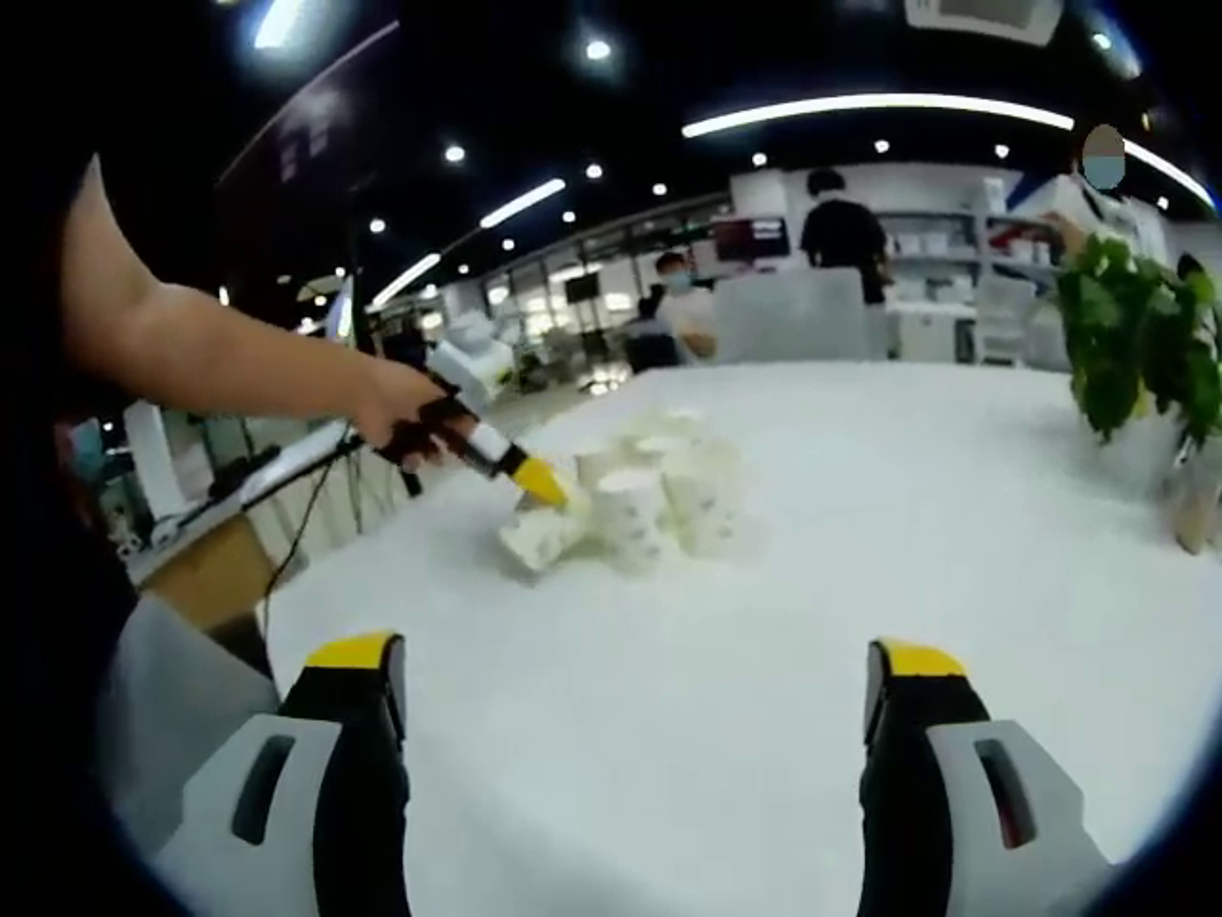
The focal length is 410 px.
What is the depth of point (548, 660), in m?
0.268
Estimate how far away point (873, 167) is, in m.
3.139
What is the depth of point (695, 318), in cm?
219.6
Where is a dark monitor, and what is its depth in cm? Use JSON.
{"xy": [760, 237], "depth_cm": 255.8}
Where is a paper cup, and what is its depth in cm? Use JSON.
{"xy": [631, 501], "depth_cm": 31.8}
